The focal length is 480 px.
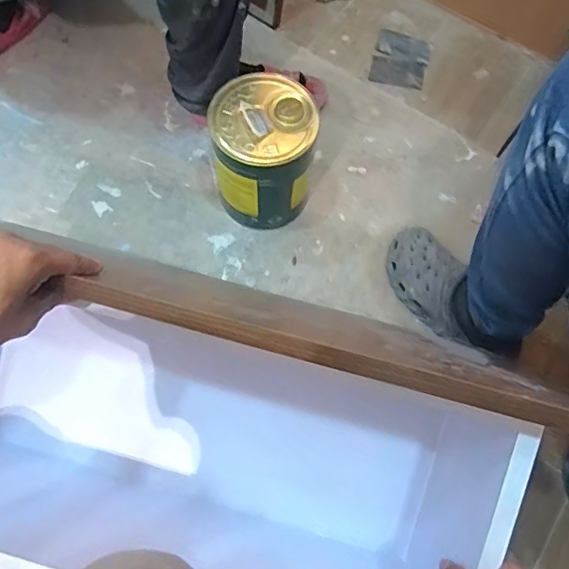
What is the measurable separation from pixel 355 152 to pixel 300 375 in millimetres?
471

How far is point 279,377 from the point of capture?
0.70 metres

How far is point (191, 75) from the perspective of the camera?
0.81 meters

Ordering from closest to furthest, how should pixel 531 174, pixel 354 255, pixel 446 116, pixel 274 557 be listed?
pixel 531 174 < pixel 274 557 < pixel 354 255 < pixel 446 116

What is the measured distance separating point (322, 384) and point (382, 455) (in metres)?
0.13

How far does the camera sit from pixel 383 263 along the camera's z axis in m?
0.85

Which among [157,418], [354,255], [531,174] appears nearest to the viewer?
[531,174]

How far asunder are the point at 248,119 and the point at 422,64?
510mm

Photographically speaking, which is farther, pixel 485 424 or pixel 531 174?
pixel 485 424

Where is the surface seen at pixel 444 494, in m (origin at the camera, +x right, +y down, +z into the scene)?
(0.210, 0.277, 0.632)

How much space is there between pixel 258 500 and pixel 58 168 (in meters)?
0.69

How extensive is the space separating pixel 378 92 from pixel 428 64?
0.14 m

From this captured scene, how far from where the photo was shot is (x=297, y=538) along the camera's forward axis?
0.66 metres

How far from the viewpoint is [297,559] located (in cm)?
61.3

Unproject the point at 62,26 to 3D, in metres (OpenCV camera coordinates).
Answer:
(-0.481, -0.561, 1.042)

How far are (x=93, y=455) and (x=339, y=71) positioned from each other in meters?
0.85

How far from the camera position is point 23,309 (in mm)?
383

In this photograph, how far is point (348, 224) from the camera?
34.54 inches

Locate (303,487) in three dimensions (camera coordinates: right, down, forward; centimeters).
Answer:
(2.8, 29.7, 70.2)

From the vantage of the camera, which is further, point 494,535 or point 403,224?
point 403,224

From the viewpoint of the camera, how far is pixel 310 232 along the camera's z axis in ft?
2.84

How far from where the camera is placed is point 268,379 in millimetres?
700

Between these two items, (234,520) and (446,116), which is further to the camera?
(446,116)
